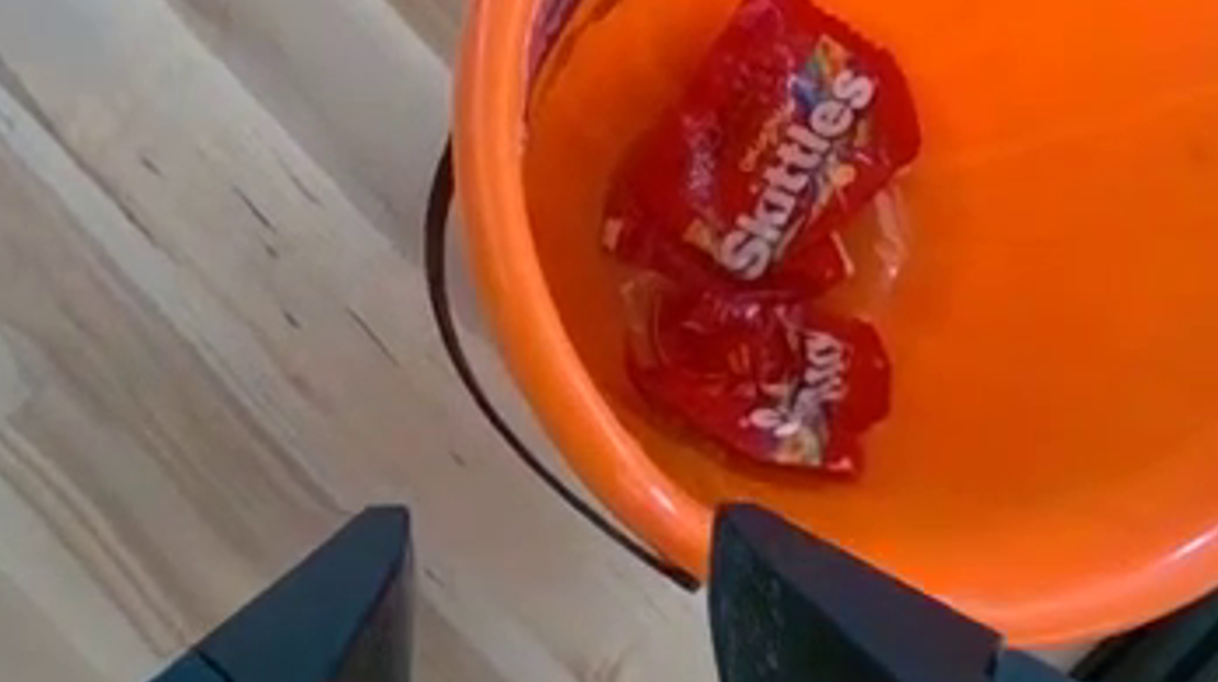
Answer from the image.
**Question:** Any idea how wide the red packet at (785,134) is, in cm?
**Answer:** About 7.3 centimeters.

